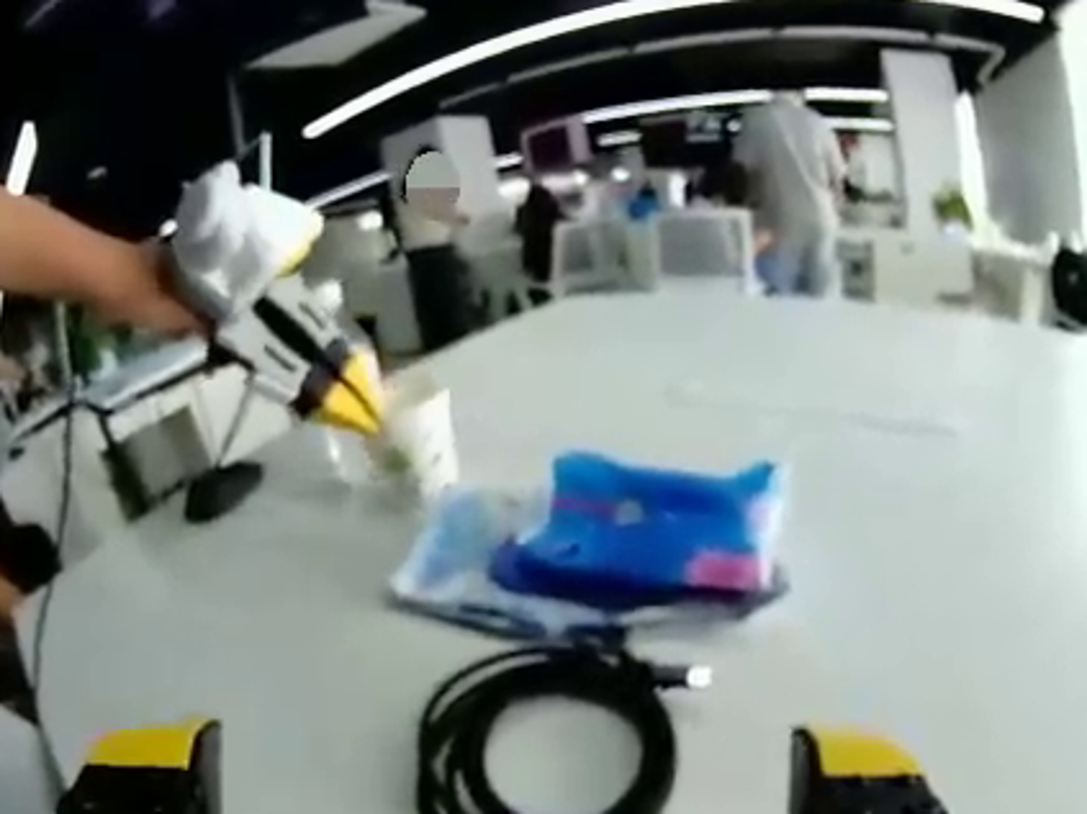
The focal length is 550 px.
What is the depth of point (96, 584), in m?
0.408
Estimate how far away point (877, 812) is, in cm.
6.2
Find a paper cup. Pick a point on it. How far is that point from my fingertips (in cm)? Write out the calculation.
Where the fingertips would meet: at (541, 712), depth ~ 12.8 cm
Paper cup: at (415, 450), depth ~ 39.4 cm
Ahead = object depth - fingertip depth = 39.4 - 12.8 = 26.6 cm
Right of the fingertips ~ -7.0 cm
Down from the fingertips ~ -8.5 cm
Total distance = sqrt(ahead**2 + right**2 + down**2) = sqrt(26.6**2 + (-7.0)**2 + (-8.5)**2) = 28.8 cm
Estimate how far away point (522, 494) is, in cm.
37.9
